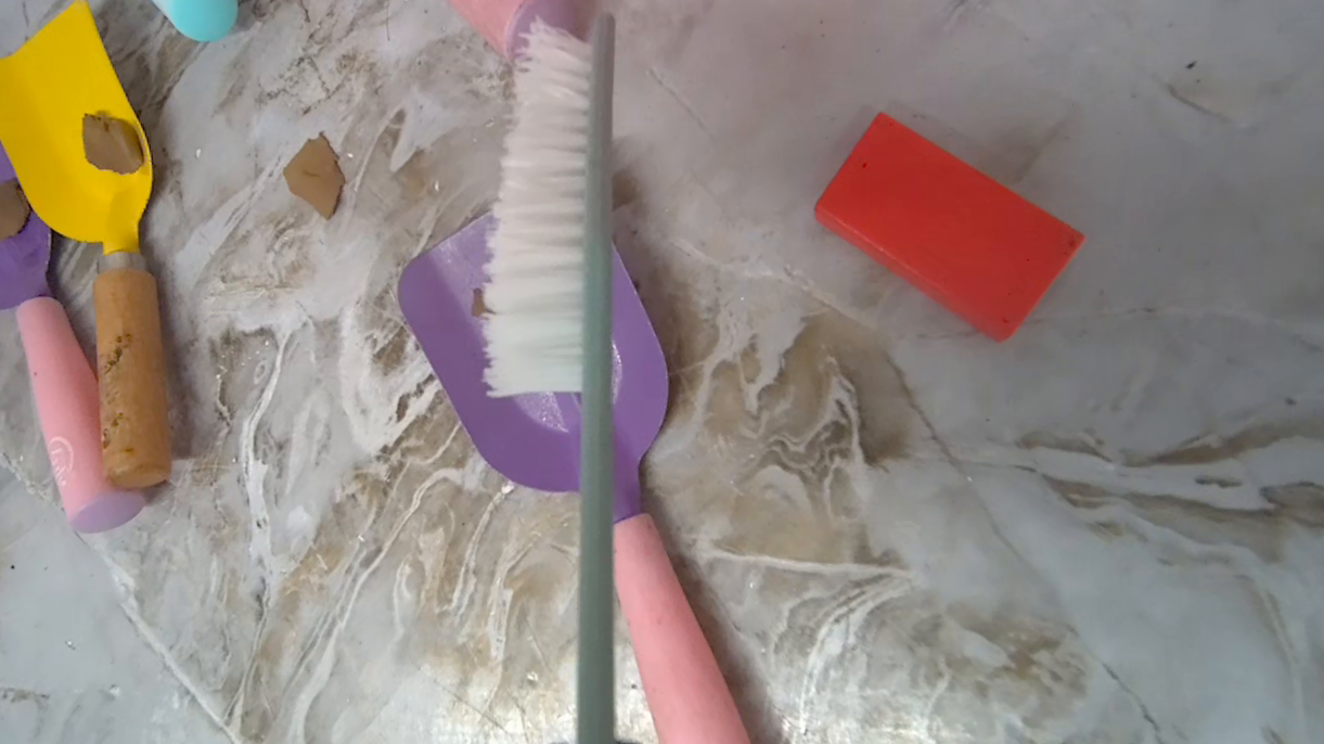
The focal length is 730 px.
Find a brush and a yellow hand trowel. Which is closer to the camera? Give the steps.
Brush: pixel (548, 271), depth ≈ 11.6 cm
Yellow hand trowel: pixel (49, 90), depth ≈ 31.2 cm
Compare the depths: 11.6 < 31.2
Closer to the camera: brush
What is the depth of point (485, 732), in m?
0.244
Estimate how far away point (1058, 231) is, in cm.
18.3
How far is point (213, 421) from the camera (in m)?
0.291
